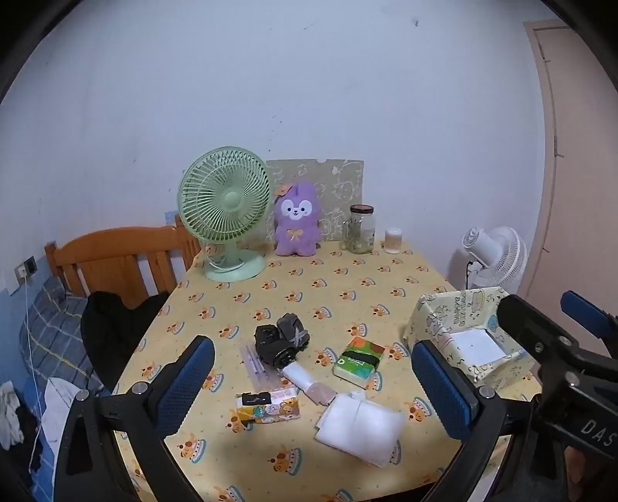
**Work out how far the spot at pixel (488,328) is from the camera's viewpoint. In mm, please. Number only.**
360

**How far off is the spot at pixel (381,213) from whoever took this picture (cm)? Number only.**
80.0

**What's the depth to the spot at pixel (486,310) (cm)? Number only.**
35.4

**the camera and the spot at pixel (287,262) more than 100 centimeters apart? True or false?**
False.

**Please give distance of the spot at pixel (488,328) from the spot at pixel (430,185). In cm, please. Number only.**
59.9

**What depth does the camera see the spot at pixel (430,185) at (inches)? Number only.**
30.1

